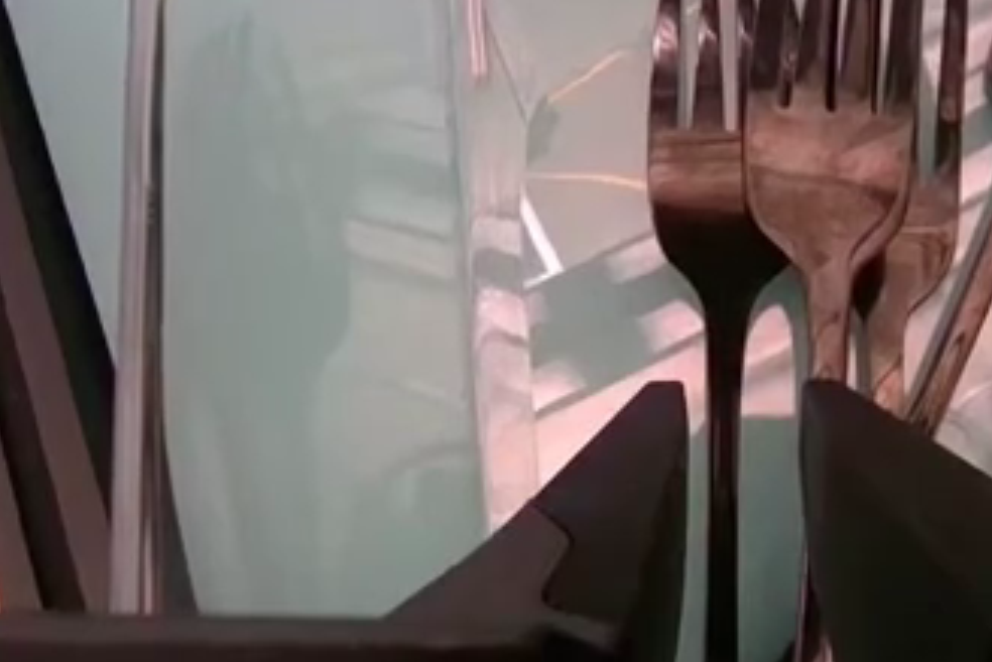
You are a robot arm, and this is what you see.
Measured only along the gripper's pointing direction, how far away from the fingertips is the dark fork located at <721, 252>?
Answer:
Along where the gripper points, the separation between its tips and the dark fork located at <721, 252> is 4.5 centimeters.
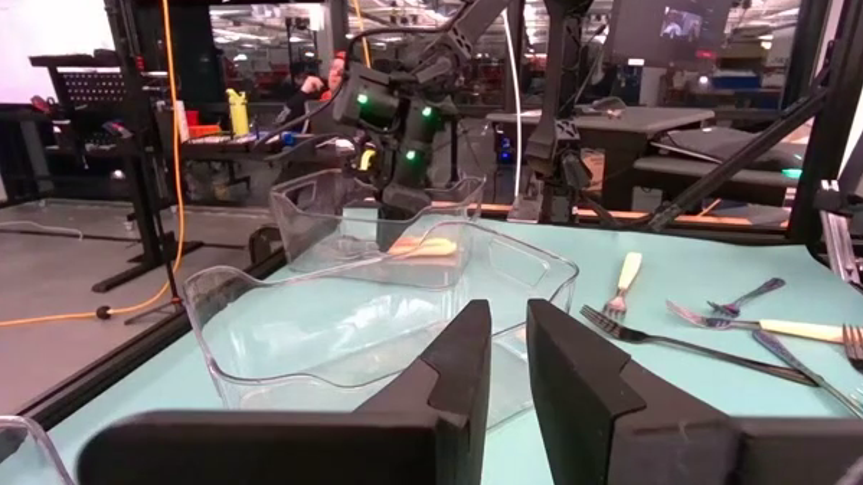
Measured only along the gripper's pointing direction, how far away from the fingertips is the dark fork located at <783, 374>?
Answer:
Along where the gripper points, the separation between its tips and the dark fork located at <783, 374> is 23.9 centimeters.
